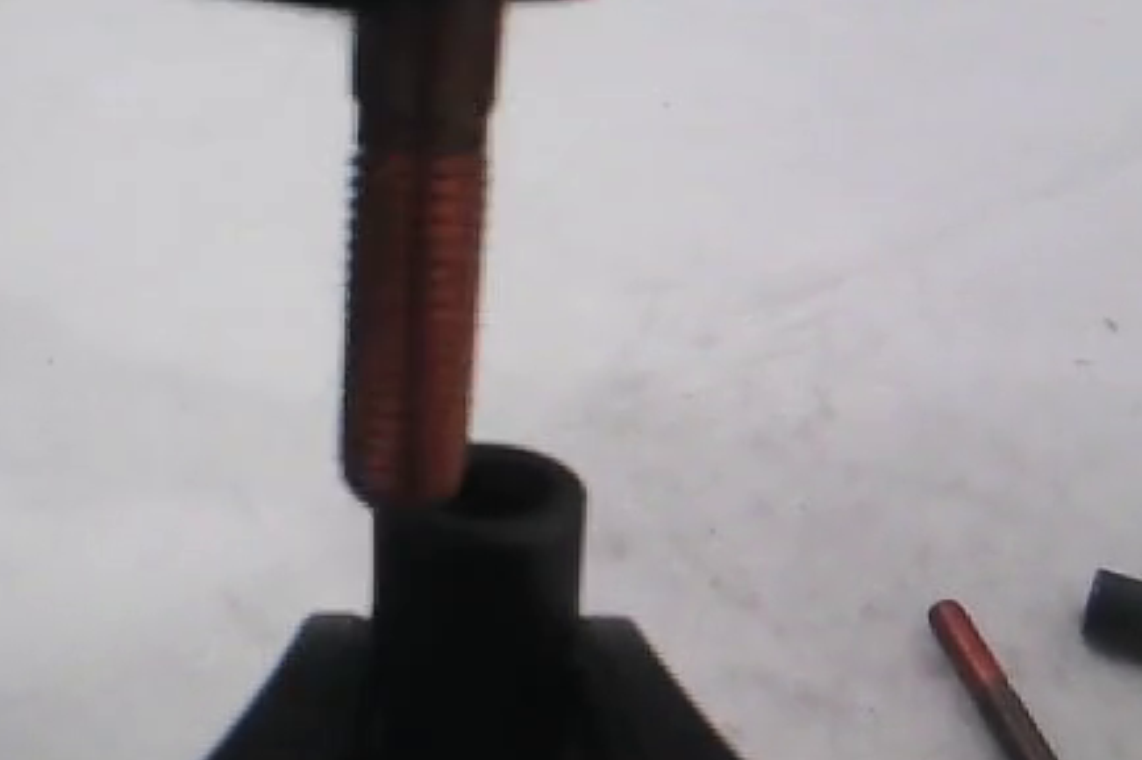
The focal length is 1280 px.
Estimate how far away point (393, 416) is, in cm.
9.5
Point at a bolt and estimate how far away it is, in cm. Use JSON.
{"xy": [1024, 742], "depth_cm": 30.7}
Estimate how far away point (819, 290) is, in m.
0.440
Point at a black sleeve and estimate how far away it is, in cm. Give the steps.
Location: (474, 653)
Endpoints: (369, 665), (577, 668)
Apparent span = √((577 - 369)² + (668 - 665)²) = 208 px
Physical span ≈ 1.7 cm
Distance = focal length × physical span / apparent span = 1280 × 1.7 / 208 = 10.5 cm
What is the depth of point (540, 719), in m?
0.107
